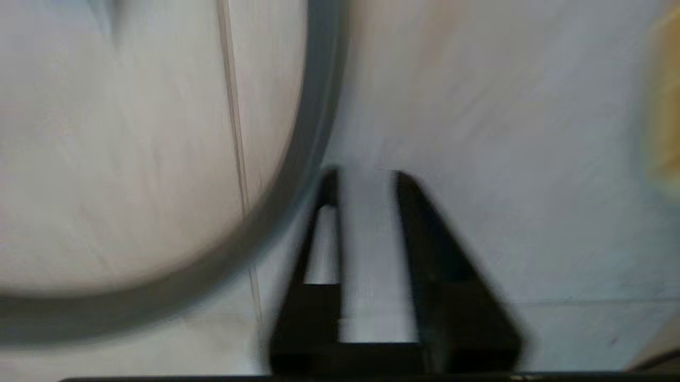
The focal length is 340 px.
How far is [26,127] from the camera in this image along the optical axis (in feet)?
0.400

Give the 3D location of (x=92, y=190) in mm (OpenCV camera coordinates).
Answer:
(-99, -1, 133)

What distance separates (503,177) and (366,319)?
3.75 inches

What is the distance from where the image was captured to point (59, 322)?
15.2 cm

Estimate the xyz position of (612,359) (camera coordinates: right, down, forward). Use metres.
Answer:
(0.154, 0.096, 0.191)

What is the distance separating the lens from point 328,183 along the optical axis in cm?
12.2

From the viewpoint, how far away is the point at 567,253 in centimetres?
16.5

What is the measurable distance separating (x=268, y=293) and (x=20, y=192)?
0.106 metres

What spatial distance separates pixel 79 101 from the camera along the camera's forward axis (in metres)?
0.120

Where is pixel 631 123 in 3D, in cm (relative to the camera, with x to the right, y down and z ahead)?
(11.7, -2.7, 13.6)

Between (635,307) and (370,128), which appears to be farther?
(635,307)

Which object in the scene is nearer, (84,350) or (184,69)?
(184,69)

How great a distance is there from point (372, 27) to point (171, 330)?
0.161 meters

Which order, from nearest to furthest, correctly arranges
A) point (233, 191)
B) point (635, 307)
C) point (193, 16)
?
point (193, 16) → point (233, 191) → point (635, 307)

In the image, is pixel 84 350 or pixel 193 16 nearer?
pixel 193 16

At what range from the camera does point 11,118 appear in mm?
120

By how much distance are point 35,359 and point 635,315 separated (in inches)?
12.28

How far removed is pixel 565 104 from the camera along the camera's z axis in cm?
13.3

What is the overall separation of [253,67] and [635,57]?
0.138m

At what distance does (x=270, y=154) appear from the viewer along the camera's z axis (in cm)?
13.3

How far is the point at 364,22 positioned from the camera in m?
0.115

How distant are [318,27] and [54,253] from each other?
0.472ft

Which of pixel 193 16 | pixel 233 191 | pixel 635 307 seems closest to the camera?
pixel 193 16
